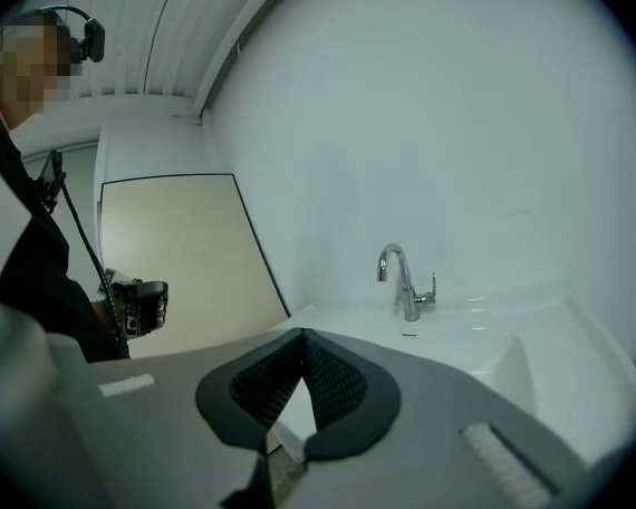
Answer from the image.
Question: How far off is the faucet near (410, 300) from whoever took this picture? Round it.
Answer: ~49 cm

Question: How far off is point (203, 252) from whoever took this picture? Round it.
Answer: ~83 cm

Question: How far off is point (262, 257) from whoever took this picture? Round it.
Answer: ~108 cm

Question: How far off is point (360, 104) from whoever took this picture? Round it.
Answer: ~48 cm

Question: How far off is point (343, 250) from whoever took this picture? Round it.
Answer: ~69 cm

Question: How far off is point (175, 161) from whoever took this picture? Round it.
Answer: ~109 cm

